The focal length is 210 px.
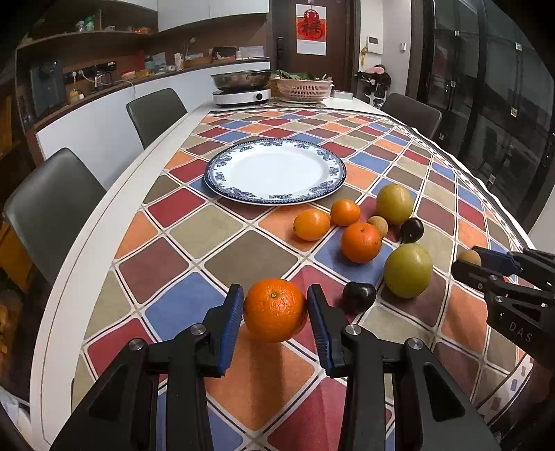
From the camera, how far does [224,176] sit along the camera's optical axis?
30.7cm

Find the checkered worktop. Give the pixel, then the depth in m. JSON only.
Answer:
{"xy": [250, 257], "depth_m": 0.211}

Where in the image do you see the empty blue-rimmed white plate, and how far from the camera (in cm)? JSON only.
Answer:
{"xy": [222, 163], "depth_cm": 33.5}

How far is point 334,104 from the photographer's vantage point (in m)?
0.79

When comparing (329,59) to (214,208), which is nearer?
(214,208)

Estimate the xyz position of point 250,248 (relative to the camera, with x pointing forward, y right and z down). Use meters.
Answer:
(0.219, -0.025, 0.013)

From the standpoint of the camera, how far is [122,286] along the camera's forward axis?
0.18 metres

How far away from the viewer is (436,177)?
34.6 centimetres

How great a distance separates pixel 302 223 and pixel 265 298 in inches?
4.45

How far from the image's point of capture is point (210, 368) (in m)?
0.06

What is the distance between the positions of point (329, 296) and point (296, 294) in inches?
2.92

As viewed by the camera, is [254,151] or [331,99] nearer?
[254,151]

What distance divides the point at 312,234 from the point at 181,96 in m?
2.10

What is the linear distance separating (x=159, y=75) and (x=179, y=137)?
1438 millimetres

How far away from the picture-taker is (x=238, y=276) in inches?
7.68

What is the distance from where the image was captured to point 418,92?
1283 millimetres

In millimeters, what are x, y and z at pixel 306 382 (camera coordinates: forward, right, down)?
(127, 23, 107)

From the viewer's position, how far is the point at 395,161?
0.38 meters

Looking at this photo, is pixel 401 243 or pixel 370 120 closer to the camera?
pixel 401 243
